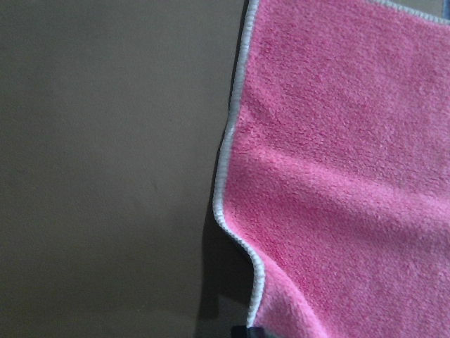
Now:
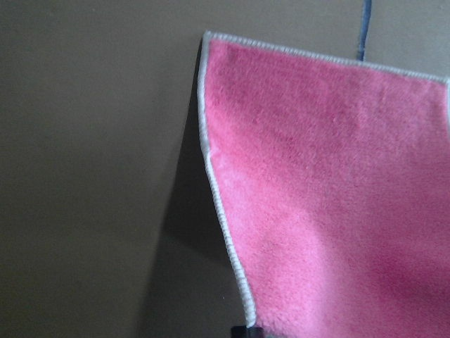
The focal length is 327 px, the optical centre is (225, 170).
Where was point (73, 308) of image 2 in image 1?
out of view
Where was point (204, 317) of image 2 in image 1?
out of view
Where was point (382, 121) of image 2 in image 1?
out of view
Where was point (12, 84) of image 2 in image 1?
out of view
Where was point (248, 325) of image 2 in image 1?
on the gripper
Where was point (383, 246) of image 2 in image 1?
out of view
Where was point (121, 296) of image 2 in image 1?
out of view
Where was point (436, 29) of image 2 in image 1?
out of view
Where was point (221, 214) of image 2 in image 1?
[261, 265]
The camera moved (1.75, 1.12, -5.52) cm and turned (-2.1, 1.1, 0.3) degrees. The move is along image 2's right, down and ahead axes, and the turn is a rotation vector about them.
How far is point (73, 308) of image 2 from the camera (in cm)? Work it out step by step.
Match in image 1: out of view, so can't triangulate
Depth by eye ≈ 22.0 cm
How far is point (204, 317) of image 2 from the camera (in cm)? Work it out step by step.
Match in image 1: out of view, so can't triangulate
Depth by eye ≈ 23.7 cm
